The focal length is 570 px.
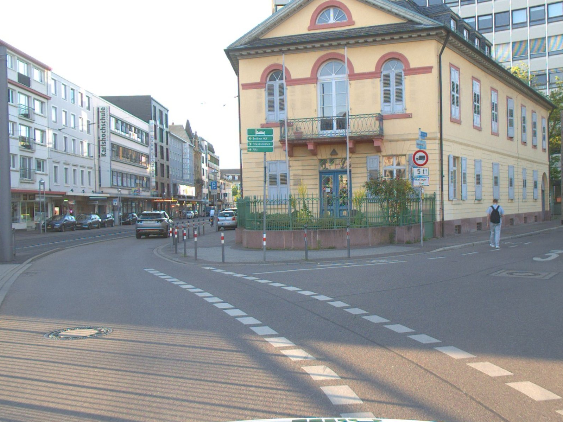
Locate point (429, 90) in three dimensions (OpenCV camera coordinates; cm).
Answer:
(664, -513, 2519)

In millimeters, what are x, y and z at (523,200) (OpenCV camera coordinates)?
(16539, -672, 38182)

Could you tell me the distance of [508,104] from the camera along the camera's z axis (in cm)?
3522

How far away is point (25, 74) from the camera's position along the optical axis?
56.1 meters

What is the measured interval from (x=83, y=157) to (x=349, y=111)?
50187 mm

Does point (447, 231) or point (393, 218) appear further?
point (447, 231)

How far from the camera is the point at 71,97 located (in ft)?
217

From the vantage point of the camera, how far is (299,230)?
783 inches

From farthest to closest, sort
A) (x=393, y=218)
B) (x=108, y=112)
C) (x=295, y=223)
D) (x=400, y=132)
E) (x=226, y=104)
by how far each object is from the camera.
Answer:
(x=108, y=112), (x=226, y=104), (x=400, y=132), (x=393, y=218), (x=295, y=223)

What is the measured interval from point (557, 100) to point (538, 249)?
1424 inches

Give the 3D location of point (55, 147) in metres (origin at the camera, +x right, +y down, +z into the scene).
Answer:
(-23.96, -6.45, 61.30)

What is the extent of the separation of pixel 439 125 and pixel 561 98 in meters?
29.2

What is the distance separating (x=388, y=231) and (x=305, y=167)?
6527mm

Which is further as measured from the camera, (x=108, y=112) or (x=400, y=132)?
(x=108, y=112)

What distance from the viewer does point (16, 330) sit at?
704 cm

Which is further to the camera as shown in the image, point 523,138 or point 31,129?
point 31,129

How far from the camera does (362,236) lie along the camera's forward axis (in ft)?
67.0

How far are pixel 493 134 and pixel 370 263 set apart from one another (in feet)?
68.8

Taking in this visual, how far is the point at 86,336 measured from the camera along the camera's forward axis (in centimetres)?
676

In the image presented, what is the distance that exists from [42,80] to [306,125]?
42.2m

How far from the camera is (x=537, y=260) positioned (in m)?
14.2

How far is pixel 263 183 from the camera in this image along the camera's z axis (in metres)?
27.8

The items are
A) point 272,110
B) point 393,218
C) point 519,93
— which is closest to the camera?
point 393,218
